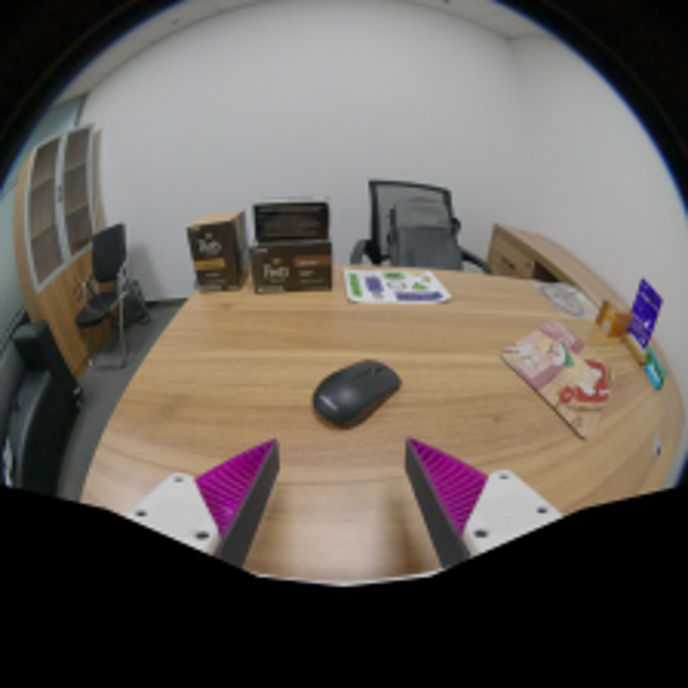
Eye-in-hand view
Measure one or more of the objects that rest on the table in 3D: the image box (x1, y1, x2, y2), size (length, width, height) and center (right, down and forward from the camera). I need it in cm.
- black computer mouse: [313, 359, 402, 427], [9.4, 5.2, 3.2], [1.6, 5.5, 28.8] cm

